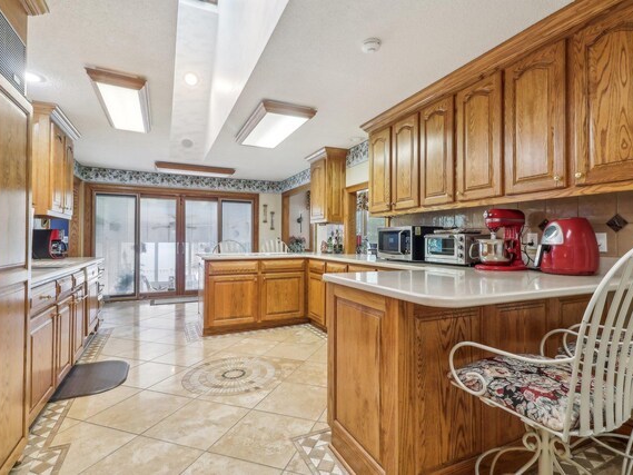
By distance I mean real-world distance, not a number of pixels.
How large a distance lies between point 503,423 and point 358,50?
87.0 inches

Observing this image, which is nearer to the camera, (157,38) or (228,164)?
(157,38)

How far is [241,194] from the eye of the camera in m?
6.86

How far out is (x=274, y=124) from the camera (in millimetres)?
3281

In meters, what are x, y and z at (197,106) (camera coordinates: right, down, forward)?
(-1.43, -1.59, 4.11)

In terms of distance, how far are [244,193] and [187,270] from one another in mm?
1877

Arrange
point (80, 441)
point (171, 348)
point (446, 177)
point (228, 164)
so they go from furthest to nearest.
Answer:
1. point (228, 164)
2. point (171, 348)
3. point (446, 177)
4. point (80, 441)

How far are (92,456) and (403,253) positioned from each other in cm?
246

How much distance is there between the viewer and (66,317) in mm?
2574

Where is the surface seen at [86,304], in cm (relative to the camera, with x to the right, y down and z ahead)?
(-221, 64, 331)

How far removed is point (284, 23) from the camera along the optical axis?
1880 millimetres

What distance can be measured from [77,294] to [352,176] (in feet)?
10.5

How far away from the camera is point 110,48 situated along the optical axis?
2.27 m

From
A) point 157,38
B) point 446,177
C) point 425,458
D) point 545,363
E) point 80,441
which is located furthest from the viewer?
point 446,177

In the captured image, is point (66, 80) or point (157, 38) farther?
point (66, 80)

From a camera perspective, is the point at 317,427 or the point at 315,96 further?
the point at 315,96

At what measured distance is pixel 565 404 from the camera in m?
0.98

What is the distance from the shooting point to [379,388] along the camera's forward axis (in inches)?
54.2

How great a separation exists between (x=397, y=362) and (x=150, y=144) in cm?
434

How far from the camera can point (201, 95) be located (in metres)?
4.02

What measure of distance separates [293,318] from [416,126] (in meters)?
2.68

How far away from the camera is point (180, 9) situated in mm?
3372

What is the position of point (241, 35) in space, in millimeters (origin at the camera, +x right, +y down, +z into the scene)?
(-576, -1575, 2628)
